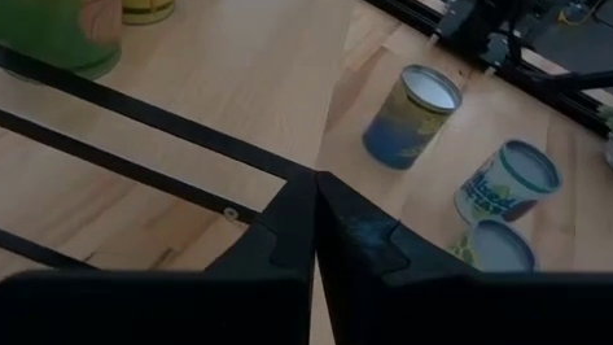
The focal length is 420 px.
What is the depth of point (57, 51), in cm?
20.7
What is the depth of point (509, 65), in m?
0.709
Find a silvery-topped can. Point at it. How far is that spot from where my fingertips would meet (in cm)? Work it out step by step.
Where the fingertips would meet: pixel (318, 194), depth ≈ 11.0 cm
Silvery-topped can: pixel (423, 101), depth ≈ 41.0 cm
Forward = object depth − fingertip depth = 41.0 − 11.0 = 30.0 cm
Right of the fingertips ≈ 13.0 cm
Down from the fingertips ≈ -3.8 cm
Straight-line distance = √(forward² + right² + down²) = √(30.0² + 13.0² + (-3.8)²) = 32.9 cm
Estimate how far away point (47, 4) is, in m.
0.191
